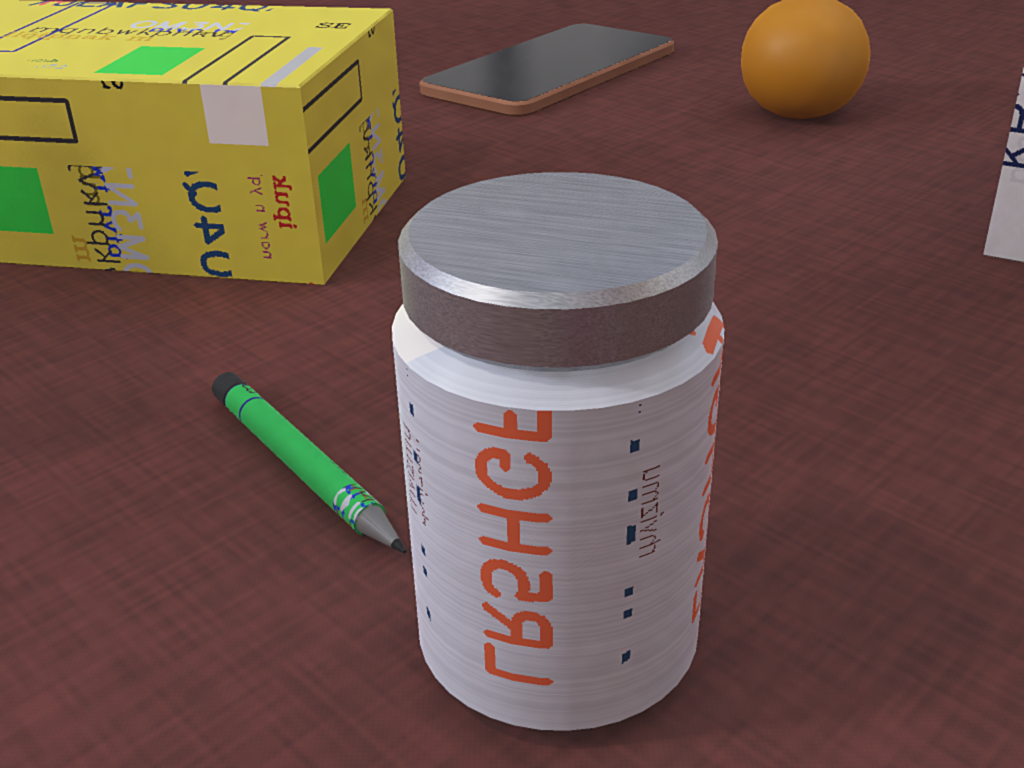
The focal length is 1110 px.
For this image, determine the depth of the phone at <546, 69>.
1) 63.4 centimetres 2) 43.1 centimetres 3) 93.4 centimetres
1)
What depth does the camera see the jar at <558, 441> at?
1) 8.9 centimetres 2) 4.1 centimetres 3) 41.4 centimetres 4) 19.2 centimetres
4)
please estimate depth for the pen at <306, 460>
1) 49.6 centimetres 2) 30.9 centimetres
2)
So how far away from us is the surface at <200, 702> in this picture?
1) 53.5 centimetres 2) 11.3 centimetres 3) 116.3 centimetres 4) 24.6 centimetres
4)
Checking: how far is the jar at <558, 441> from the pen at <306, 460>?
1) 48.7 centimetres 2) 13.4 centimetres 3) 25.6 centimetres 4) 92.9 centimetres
2)
